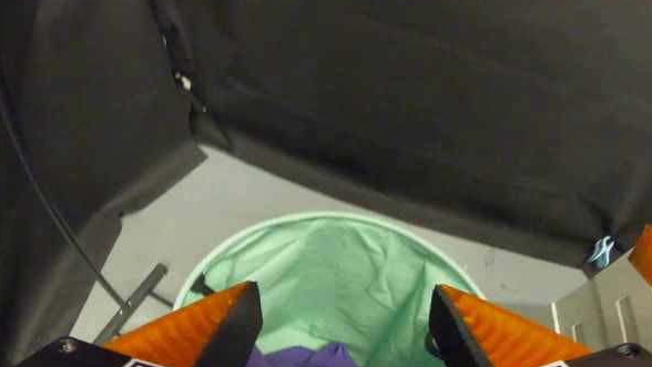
black cloth wall pixel = 486,72
